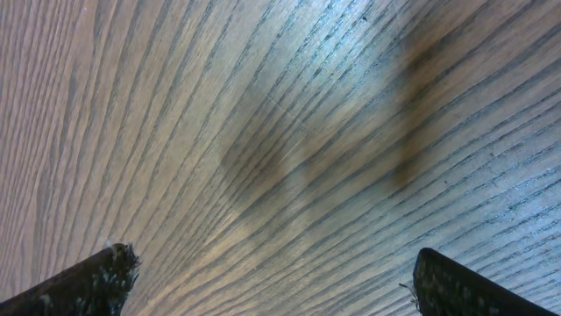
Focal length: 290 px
Input: depth from camera for the surface at (250, 81)
Output: 12.4 cm.
Input: Tell me if the surface at (294, 161) is beyond 20 cm from the camera. (yes/no)
Output: No.
Input: What is the true 3D distance from the surface at (529, 27) to the surface at (294, 161)?
Output: 9.3 cm.
Input: whats closer to the camera the surface at (134, 289) or the surface at (235, 106)
Output: The surface at (235, 106).
Input: am i right that the surface at (458, 247) is further from camera than the surface at (529, 27)
(yes/no)
Output: Yes.
